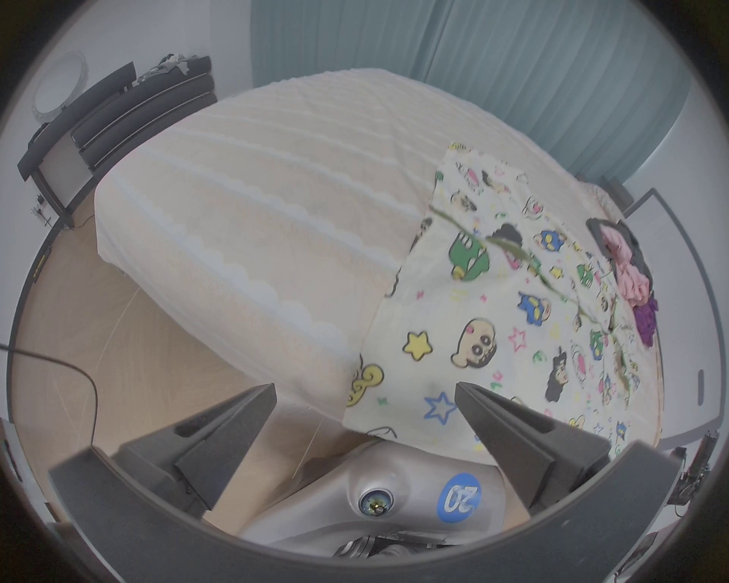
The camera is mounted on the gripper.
depth margin the surface at [398, 185] over the surface at [450, 449] ... 0.101 m
nearest pick (the surface at [218, 279], the surface at [210, 396]) ... The surface at [218, 279]
the surface at [262, 358]–the surface at [450, 449] distance ... 0.159 m
Euclidean the surface at [483, 342]–the surface at [210, 396] ... 0.660 m
the surface at [483, 342] range from camera ... 0.148 m
depth at the surface at [262, 358] ... 0.131 m
the surface at [520, 234] depth ... 0.217 m
